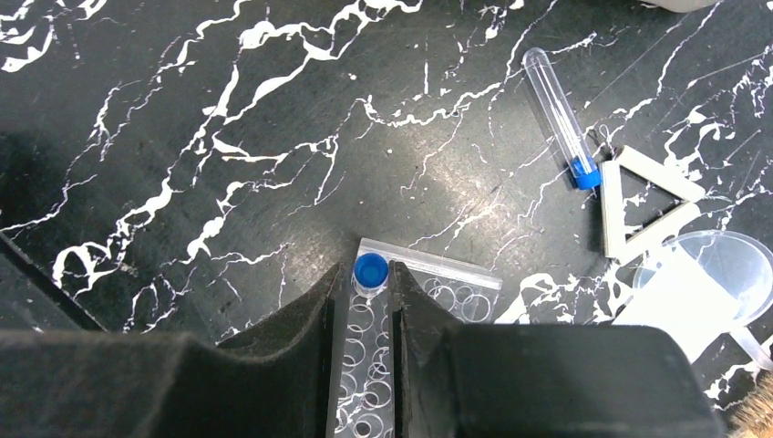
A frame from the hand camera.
Loading items starting from the right side of the image, is the blue cap seen at <371, 268> loaded after or before the white triangle seen at <621, 250>?
after
Moving the white triangle seen at <621, 250> and the blue cap seen at <371, 268> only sideways so that one eclipses the other as seen from the camera, which does the eclipsing, the white triangle seen at <621, 250> or the blue cap seen at <371, 268>?
the blue cap
Compared with the white triangle seen at <621, 250>, does the blue cap seen at <371, 268> need the focus ring turned more toward infinity?
no
If the blue cap seen at <371, 268> were pushed straight toward the white triangle seen at <621, 250>, which way would it move from the camera's view, left or right?
right
